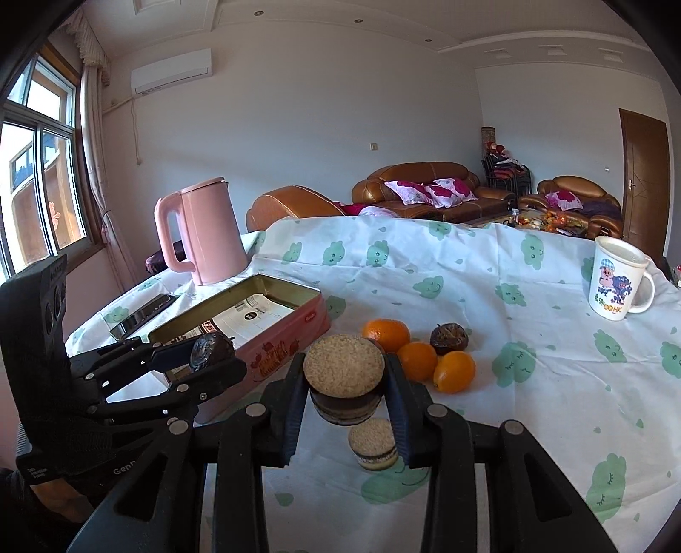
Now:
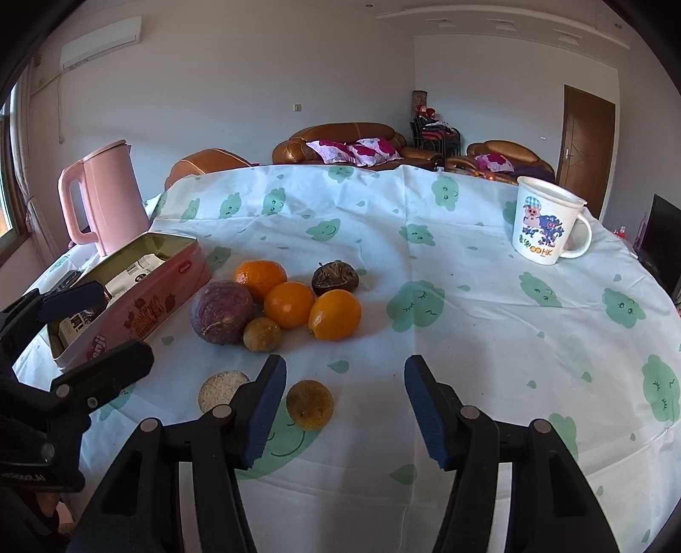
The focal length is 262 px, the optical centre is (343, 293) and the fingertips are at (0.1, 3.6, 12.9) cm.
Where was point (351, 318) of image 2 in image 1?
[467, 375]
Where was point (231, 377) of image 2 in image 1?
[378, 422]
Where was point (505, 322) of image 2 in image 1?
[582, 377]
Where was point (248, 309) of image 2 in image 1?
[384, 365]
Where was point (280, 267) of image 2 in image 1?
[404, 326]
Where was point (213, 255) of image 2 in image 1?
[328, 303]
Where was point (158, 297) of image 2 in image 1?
[285, 343]
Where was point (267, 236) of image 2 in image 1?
[378, 289]
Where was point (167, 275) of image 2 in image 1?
[294, 323]
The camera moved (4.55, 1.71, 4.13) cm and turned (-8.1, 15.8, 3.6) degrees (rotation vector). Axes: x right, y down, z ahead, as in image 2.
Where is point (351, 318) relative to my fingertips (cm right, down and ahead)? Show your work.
Match in image 1: (467, 375)
Lens distortion: too large to triangulate
Estimated depth ≈ 18.1 cm
Right of the camera = (x - centre x) * depth / focal length = (351 - 343) * 18.1 / 262 = 0.6 cm
Down from the camera = (y - centre y) * depth / focal length = (318 - 293) * 18.1 / 262 = 1.7 cm
From the fingertips = (right, down, depth) - fingertips = (0.6, 1.7, 18.1) - (0.1, 3.6, 12.9) = (0.5, -1.9, 5.2) cm
If I closed now, would that point be between the fingertips? no
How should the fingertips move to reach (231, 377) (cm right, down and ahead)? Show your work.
Match in image 1: (378, 422)
Lens distortion: too large to triangulate
Estimated depth ≈ 13.4 cm
Right of the camera ≈ -6.4 cm
Down from the camera ≈ 4.8 cm
From the fingertips = (right, down, depth) - fingertips = (-6.4, 4.8, 13.4) - (0.1, 3.6, 12.9) = (-6.5, 1.2, 0.5) cm
If I closed now, would that point be between the fingertips? no
